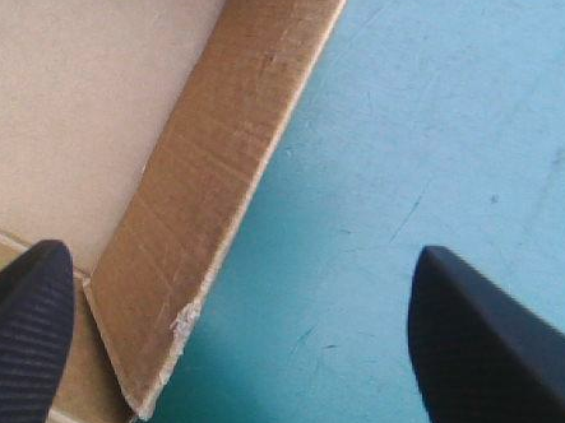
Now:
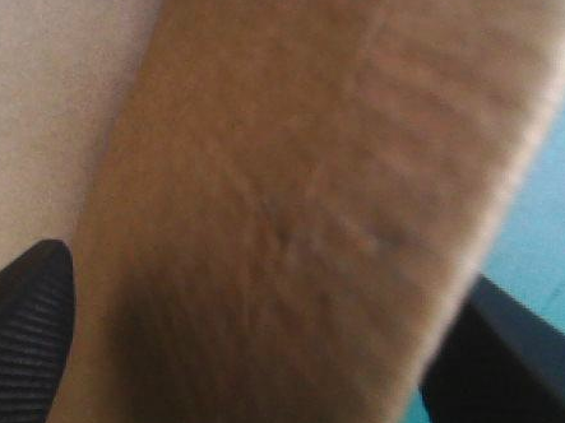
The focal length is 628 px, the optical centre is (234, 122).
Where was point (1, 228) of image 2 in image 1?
[109, 150]
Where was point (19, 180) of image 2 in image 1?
[124, 122]
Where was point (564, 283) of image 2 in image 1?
[430, 201]
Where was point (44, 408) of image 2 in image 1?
on the gripper
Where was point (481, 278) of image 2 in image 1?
on the gripper
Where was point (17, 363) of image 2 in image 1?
on the gripper
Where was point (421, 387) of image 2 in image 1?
on the gripper
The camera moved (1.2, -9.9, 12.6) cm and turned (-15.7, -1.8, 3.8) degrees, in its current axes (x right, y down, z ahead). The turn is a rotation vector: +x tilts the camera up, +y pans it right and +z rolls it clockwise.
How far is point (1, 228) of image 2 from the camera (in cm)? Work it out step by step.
Same point in image 1: (109, 150)
Lens distortion: small
Corrected for the turn = (109, 150) rotated by (15.7, 1.8, -3.8) degrees = (123, -16)
Parallax in y = -16 - 228 = -244 px
Pixels from centre = -16 - 122 = -138 px
Depth = (focal length × move down - pixels from centre × move ahead) / parallax = (628 × (-9.9) - (-138) × 12.6) / (-244) = (-6217.2 - (-1738.8)) / (-244) = -4478.4 / (-244) = 18.4 cm
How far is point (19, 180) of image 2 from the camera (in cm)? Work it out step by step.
Same point in image 1: (124, 122)
Lens distortion: small
Corrected for the turn = (124, 122) rotated by (15.7, 1.8, -3.8) degrees = (135, -47)
Parallax in y = -47 - 180 = -227 px
Pixels from centre = -47 - 122 = -169 px
Depth = (focal length × move down - pixels from centre × move ahead) / parallax = (628 × (-9.9) - (-169) × 12.6) / (-227) = (-6217.2 - (-2129.4)) / (-227) = -4087.8 / (-227) = 18.0 cm
